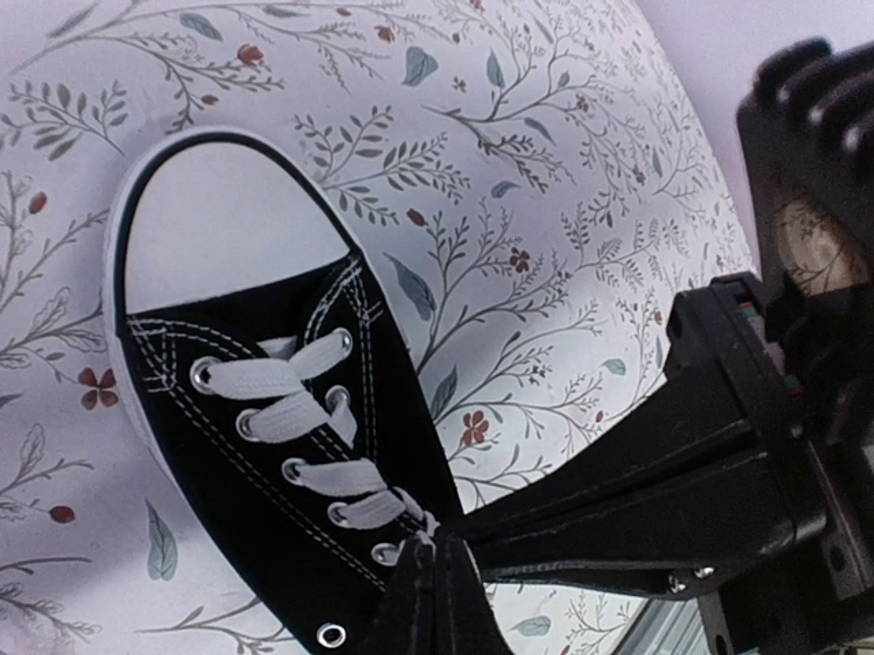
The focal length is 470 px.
- Exercise: find the lateral displacement from the fingertips to the white rubber toe cap.
Options: right by 0.055 m | left by 0.055 m
- left by 0.055 m
- What would it take, sideways and vertically, for the arm to point at the black canvas shoe?
Options: right by 0.041 m / down by 0.027 m | right by 0.041 m / up by 0.027 m | left by 0.041 m / down by 0.027 m | left by 0.041 m / up by 0.027 m
- left by 0.041 m / up by 0.027 m
- Looking at this photo, what's the depth of the black canvas shoe?
Options: 0.108 m | 0.073 m | 0.159 m
- 0.108 m
- In the gripper's frame of reference, is the white rubber toe cap up or down from the jaws' axis, and how much?
Options: down by 0.062 m | up by 0.062 m
- up by 0.062 m
